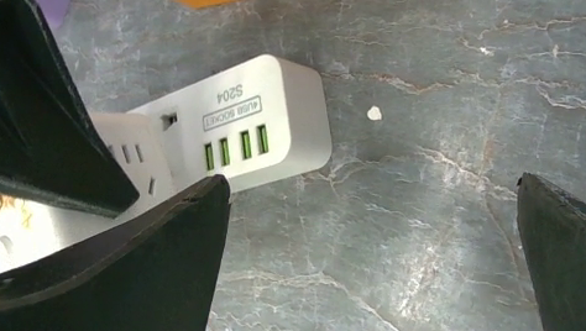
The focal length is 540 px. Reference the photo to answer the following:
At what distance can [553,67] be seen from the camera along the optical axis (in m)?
0.187

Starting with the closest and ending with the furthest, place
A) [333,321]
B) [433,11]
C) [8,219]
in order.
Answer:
[8,219] → [433,11] → [333,321]

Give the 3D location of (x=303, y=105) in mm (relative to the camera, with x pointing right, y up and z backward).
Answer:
(5, 26, -232)

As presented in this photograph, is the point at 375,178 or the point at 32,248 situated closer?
the point at 32,248

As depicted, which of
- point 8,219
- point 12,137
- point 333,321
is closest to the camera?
point 12,137

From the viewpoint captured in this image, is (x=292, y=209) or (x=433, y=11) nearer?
(x=433, y=11)

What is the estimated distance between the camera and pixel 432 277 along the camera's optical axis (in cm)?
21.2

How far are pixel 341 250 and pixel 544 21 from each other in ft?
0.419

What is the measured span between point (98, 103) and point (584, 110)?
28.3 cm

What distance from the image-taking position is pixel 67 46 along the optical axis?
14.83 inches

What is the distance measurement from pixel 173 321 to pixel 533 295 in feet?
0.437

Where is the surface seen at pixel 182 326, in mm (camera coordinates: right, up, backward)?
(-23, -34, -121)

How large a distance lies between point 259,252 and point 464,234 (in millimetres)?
104

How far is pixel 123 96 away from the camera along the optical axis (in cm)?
33.7

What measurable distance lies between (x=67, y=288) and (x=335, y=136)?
6.81 inches

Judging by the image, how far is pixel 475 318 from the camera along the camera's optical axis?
0.657 feet

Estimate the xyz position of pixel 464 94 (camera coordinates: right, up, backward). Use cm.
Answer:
(6.9, 2.9, -20.7)

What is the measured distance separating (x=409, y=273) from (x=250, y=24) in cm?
15.0

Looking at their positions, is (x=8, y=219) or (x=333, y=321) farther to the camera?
(x=333, y=321)

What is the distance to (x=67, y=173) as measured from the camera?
18.6 cm

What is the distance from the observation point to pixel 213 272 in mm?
142

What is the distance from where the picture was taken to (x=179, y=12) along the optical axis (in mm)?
313

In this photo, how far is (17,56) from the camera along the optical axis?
0.606ft
